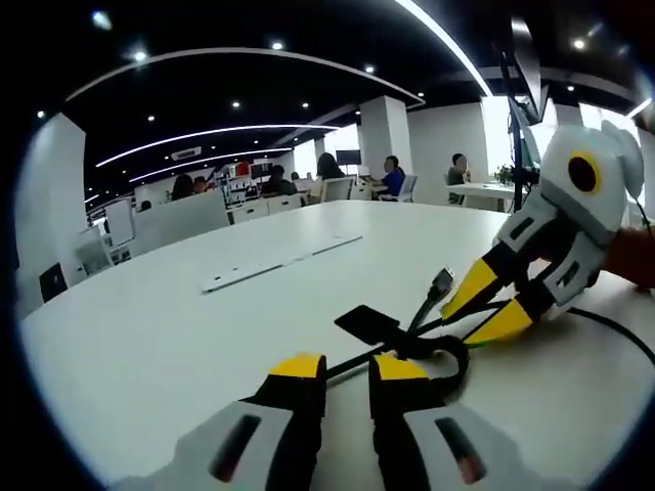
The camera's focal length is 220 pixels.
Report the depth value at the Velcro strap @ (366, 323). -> Around 170 mm
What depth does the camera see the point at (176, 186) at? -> Around 1472 mm
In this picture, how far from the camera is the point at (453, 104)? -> Around 3690 mm
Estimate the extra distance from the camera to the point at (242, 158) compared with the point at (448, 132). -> Around 2035 mm
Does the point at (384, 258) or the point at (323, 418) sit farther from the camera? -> The point at (384, 258)
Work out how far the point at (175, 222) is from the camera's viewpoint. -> Around 714 mm
